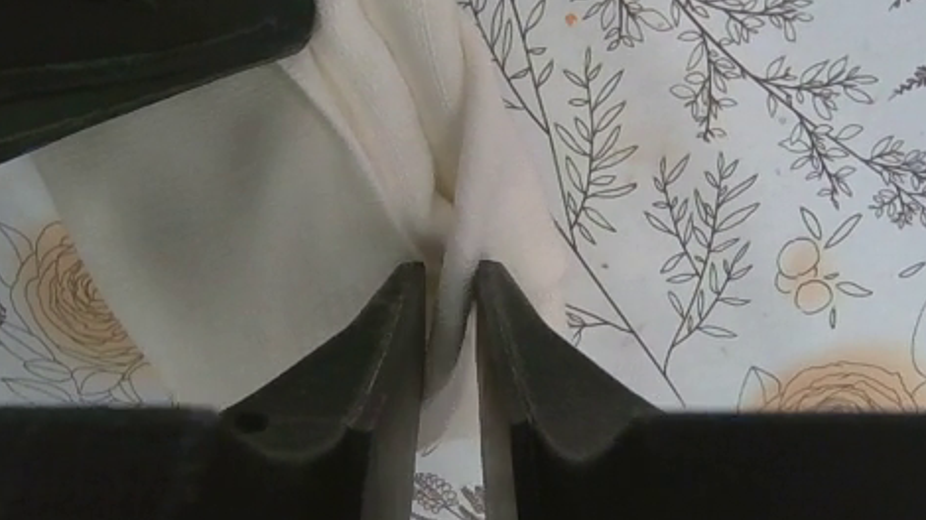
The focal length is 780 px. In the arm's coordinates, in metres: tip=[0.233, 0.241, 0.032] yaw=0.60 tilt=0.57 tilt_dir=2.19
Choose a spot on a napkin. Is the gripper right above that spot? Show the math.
Napkin: pixel (278, 194)
Spot straight below the gripper: (448, 281)
Offset right in the image ≈ -0.033 m
Offset up in the image ≈ 0.016 m
Image right, in the arm's axes = (cos(yaw), sin(yaw)) = (cos(0.60), sin(0.60)) = (0.825, 0.565)
Image up, in the arm's axes = (-sin(yaw), cos(yaw)) = (-0.565, 0.825)
Move = offset right × image right + offset up × image up = -0.033 × (0.825, 0.565) + 0.016 × (-0.565, 0.825) = (-0.036, -0.005) m
Goal = tip + move = (0.233, 0.241) + (-0.036, -0.005) = (0.197, 0.236) m
Distance to move = √((-0.036)² + (-0.005)²) = 0.036 m
Lined up (within 0.02 m)? 0.036 ≥ 0.02, so no
